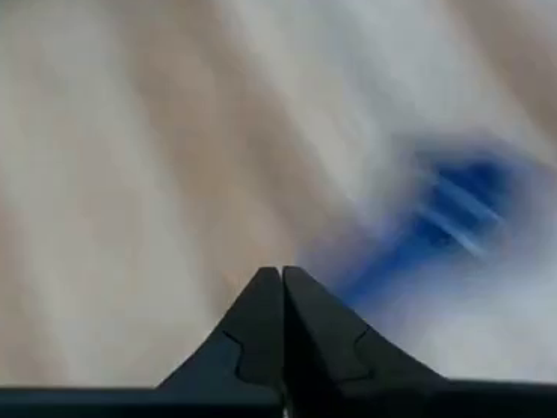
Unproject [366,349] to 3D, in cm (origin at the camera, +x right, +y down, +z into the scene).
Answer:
(1.2, 2.0, 7.0)

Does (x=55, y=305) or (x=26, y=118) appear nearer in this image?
(x=55, y=305)

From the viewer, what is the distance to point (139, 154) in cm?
26.3

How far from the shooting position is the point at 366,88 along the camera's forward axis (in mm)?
259

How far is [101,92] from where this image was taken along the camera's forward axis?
27.5cm

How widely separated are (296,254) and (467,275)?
77mm

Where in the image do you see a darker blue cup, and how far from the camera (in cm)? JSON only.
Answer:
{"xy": [456, 196], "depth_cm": 24.0}

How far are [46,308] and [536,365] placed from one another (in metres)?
0.232

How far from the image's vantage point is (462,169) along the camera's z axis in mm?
243

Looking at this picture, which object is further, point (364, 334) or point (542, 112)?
point (542, 112)

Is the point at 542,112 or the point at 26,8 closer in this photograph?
the point at 542,112

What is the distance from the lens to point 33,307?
0.807 ft

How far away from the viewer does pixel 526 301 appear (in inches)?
8.89

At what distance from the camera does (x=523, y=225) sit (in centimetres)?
23.4

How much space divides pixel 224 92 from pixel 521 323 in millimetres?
182

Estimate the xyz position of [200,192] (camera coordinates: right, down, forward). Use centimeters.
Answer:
(-4.2, -0.9, 25.4)

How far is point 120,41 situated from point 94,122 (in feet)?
0.175

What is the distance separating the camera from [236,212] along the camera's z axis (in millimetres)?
249
